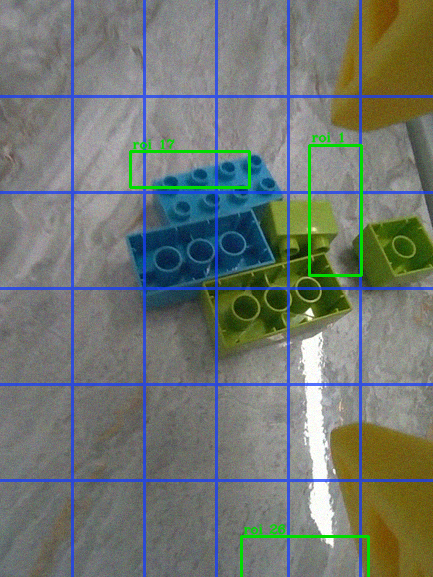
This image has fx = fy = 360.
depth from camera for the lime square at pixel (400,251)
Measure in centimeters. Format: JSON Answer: {"answer_cm": 18.7}
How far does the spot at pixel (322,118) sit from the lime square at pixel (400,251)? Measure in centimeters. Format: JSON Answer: {"answer_cm": 11.8}
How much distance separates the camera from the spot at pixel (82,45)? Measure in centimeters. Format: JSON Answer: {"answer_cm": 24.3}
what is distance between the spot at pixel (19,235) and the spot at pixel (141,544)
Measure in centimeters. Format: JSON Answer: {"answer_cm": 15.1}
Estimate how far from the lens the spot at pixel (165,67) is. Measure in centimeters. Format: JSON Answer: {"answer_cm": 24.5}
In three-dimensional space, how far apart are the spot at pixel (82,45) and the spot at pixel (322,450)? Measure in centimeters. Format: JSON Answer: {"answer_cm": 29.1}
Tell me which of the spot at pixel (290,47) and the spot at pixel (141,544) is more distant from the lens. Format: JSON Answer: {"answer": "spot at pixel (290,47)"}
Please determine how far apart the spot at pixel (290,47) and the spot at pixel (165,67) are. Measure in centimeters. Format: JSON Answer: {"answer_cm": 10.3}
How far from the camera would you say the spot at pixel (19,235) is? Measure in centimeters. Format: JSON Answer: {"answer_cm": 18.0}
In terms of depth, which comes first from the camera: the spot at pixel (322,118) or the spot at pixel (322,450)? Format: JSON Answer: {"answer": "spot at pixel (322,450)"}
